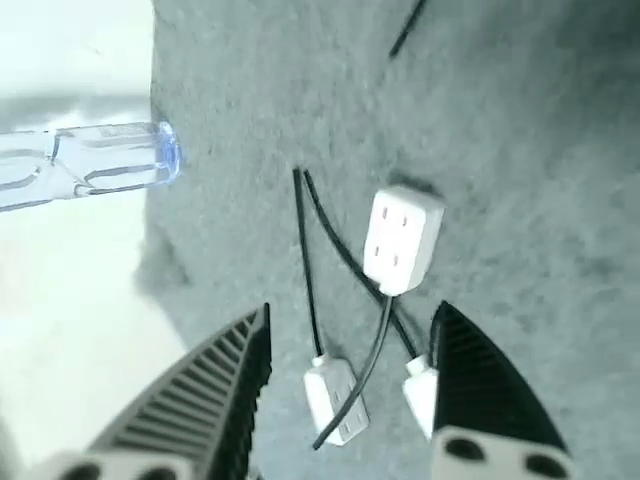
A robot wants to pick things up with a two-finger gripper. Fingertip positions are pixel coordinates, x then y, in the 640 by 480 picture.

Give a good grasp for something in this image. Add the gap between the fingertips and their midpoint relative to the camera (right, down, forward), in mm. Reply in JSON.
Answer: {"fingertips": [[302, 347], [391, 413]], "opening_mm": 87, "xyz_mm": [16, 92, 304]}

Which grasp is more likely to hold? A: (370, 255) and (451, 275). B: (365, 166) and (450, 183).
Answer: A

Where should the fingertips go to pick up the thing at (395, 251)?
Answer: [[365, 237], [448, 293]]

